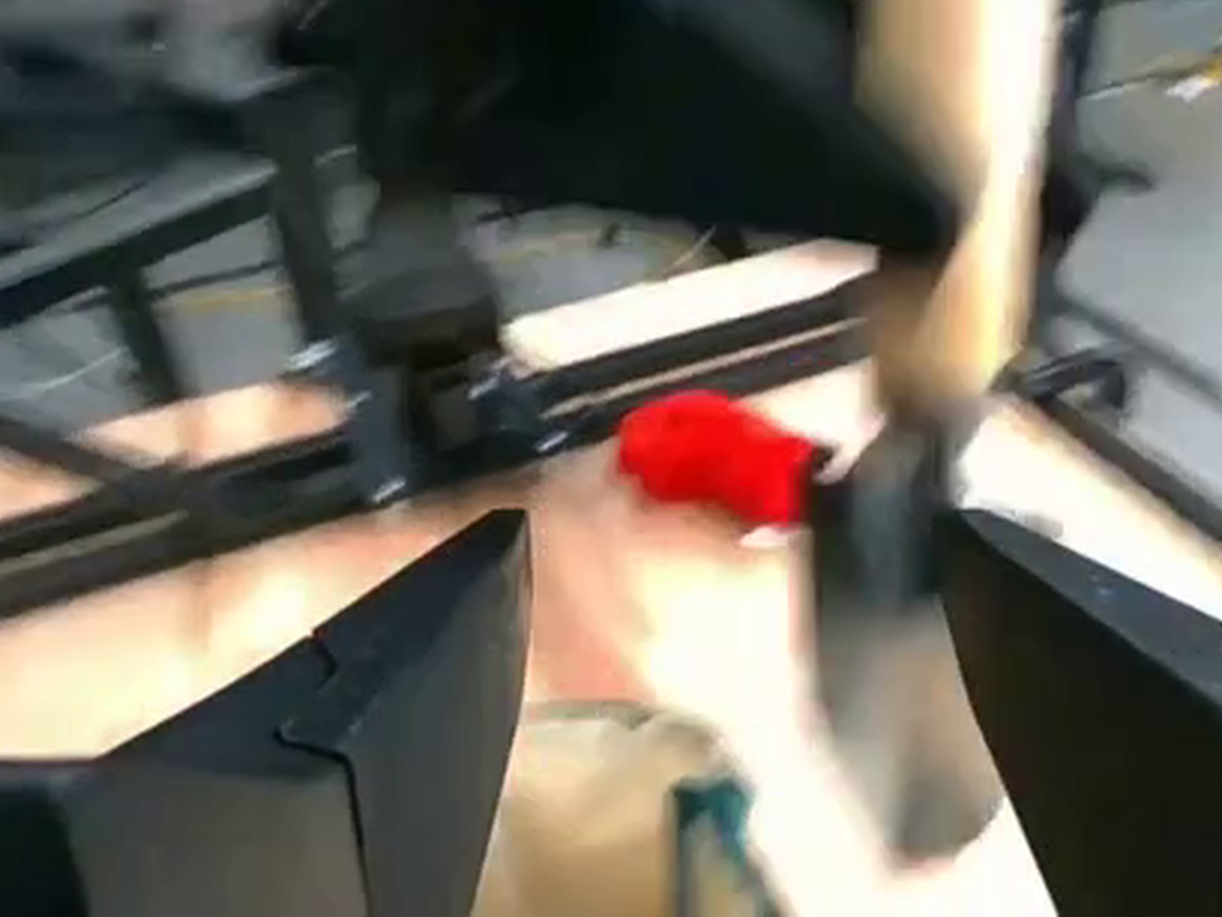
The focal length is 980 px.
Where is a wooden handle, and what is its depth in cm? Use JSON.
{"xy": [965, 4], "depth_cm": 9.2}
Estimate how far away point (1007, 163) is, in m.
0.096
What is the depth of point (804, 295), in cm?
79.3
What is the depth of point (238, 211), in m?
0.949
